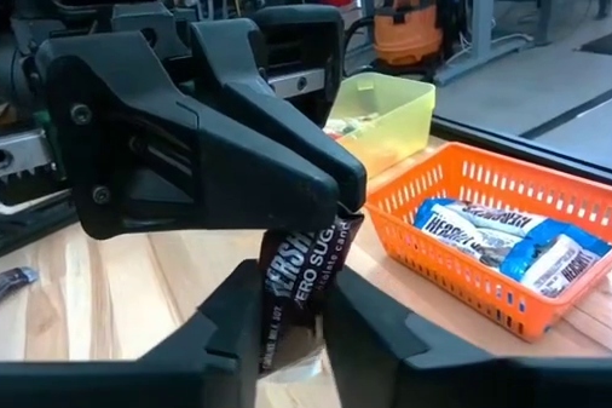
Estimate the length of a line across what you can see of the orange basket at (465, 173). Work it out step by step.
Real size ≈ 15.4 cm
Opposite edges: (418, 163), (601, 278)
Size in pixels = √((601 − 418)² + (278 − 163)²) = 216 px
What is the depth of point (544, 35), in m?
2.65
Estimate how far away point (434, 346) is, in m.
0.06
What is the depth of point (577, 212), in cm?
27.2
